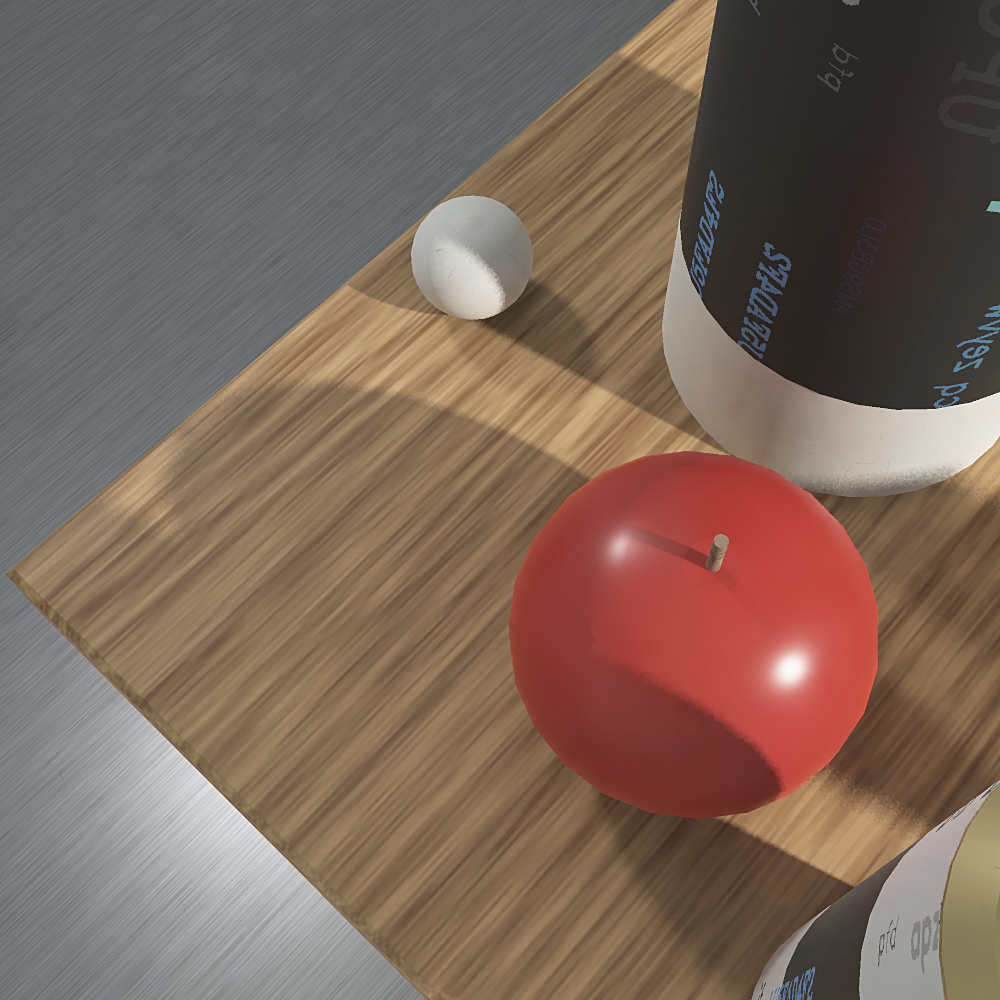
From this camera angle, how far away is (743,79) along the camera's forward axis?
0.220 meters

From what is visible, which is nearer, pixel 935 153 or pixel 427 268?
pixel 935 153

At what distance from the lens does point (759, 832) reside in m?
0.265

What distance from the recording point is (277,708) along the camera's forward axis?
0.278 meters

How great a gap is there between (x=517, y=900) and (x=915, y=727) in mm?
91

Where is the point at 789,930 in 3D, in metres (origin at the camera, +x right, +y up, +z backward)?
(0.057, -0.085, -0.257)

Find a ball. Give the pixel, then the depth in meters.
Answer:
[472, 257], 0.297 meters

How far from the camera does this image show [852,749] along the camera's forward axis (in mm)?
272

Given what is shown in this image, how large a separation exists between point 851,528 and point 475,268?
0.342 feet

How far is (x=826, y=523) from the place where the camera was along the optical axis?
0.235 meters

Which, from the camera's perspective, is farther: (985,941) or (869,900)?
(869,900)

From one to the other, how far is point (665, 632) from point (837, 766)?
7.6 cm

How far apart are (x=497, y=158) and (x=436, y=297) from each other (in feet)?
0.194

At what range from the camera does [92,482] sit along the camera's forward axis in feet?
4.445

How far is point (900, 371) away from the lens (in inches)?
9.84

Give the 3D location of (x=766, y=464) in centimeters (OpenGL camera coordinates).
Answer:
(6.1, 0.8, -29.7)

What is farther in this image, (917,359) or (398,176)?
(398,176)

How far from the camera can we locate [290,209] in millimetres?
1509
